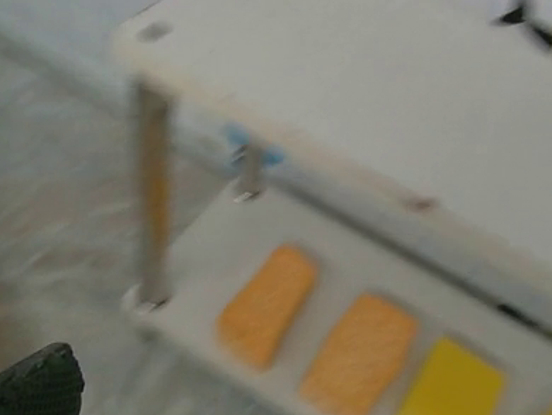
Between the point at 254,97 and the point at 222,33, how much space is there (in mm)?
55

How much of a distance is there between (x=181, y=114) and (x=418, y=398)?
468 mm

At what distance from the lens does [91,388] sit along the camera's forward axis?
529mm

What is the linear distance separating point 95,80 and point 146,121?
0.486m

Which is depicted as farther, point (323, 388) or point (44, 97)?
point (44, 97)

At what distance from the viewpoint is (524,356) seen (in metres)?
0.540

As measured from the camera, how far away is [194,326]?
1.675ft

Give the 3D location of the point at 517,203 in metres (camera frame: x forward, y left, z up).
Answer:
(0.267, -0.120, 0.002)

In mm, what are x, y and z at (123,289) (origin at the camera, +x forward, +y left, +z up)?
(594, 155, -83)

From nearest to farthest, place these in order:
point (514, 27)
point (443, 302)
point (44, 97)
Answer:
point (514, 27) → point (443, 302) → point (44, 97)

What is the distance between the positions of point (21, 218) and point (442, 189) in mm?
508

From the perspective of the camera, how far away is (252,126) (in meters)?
0.282

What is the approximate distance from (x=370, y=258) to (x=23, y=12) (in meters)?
0.590

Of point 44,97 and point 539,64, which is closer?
point 539,64

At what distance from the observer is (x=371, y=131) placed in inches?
11.09

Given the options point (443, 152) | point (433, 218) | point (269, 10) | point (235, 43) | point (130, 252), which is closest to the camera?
point (433, 218)

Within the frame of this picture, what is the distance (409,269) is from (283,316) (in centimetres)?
16.6

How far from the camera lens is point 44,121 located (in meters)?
0.719

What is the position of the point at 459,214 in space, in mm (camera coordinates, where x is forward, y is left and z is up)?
(255, -86, -3)

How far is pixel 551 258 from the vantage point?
9.75 inches

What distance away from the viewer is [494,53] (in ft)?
1.161

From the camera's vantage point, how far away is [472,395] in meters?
0.475

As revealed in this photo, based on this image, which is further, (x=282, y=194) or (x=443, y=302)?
(x=282, y=194)
